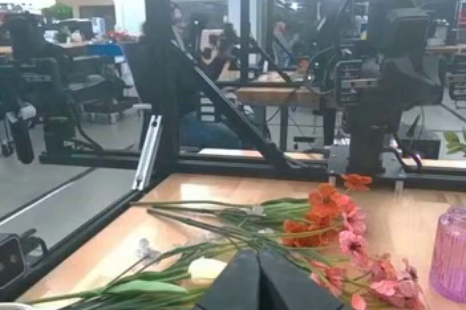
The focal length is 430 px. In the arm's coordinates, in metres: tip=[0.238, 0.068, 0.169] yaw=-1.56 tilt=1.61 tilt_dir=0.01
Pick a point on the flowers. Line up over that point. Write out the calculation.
Flowers: at (315, 237)
Going straight down, the gripper lands: below the picture
Error right in the picture ≈ 0.093 m
Error up in the picture ≈ 0.360 m
Picture right, in the arm's axes = (cos(yaw), sin(yaw)) = (cos(-1.56), sin(-1.56)) = (0.011, -1.000)
Picture up, in the arm's axes = (-sin(yaw), cos(yaw)) = (1.000, 0.011)
Move = error right × picture right + error up × picture up = 0.093 × (0.011, -1.000) + 0.360 × (1.000, 0.011) = (0.361, -0.089) m
Target = tip + move = (0.238, 0.068) + (0.361, -0.089) = (0.599, -0.021) m
Length of the move = √(0.361² + (-0.089)²) = 0.372 m
Lined up to begin with (within 0.02 m)? 0.372 ≥ 0.02, so no
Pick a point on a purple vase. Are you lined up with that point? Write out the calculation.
Purple vase: at (461, 252)
Going straight down, the gripper lands: below the picture
Error right in the picture ≈ 0.209 m
Error up in the picture ≈ 0.265 m
Picture right, in the arm's axes = (cos(yaw), sin(yaw)) = (cos(-1.56), sin(-1.56)) = (0.011, -1.000)
Picture up, in the arm's axes = (-sin(yaw), cos(yaw)) = (1.000, 0.011)
Move = error right × picture right + error up × picture up = 0.209 × (0.011, -1.000) + 0.265 × (1.000, 0.011) = (0.267, -0.206) m
Target = tip + move = (0.238, 0.068) + (0.267, -0.206) = (0.505, -0.138) m
Length of the move = √(0.267² + (-0.206)²) = 0.337 m
Lined up (within 0.02 m)? 0.337 ≥ 0.02, so no
